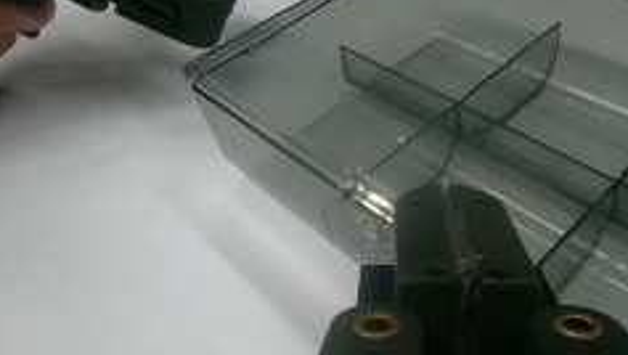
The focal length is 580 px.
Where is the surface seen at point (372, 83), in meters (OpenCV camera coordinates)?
(0.023, -0.036, 0.223)

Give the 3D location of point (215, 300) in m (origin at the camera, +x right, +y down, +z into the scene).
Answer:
(-0.031, 0.040, 0.189)

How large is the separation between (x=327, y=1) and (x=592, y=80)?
0.344 ft

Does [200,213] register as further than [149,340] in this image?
Yes

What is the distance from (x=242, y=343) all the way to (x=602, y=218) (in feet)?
0.37

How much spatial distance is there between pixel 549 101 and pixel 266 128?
11.6cm

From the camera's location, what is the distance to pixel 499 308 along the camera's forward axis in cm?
7.2

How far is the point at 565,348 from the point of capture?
0.06 metres

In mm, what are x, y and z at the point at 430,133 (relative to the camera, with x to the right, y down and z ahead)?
(39, -14, 187)

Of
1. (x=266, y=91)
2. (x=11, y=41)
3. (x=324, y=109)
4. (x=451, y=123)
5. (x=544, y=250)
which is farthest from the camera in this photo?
(x=11, y=41)

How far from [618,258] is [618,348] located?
0.371ft

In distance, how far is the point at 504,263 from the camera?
0.07 metres

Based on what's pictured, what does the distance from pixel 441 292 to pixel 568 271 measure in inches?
3.96

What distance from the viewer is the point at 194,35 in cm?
24.2

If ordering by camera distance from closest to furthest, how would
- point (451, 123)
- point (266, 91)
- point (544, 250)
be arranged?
point (544, 250) < point (451, 123) < point (266, 91)

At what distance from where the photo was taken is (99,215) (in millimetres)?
230

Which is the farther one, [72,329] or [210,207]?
[210,207]

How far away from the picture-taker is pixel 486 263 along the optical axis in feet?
0.25

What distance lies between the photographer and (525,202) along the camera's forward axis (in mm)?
182

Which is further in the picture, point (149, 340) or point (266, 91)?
point (266, 91)

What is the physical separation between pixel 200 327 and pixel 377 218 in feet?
0.27

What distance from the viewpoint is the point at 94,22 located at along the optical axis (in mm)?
347

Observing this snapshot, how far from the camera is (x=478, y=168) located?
0.19 meters
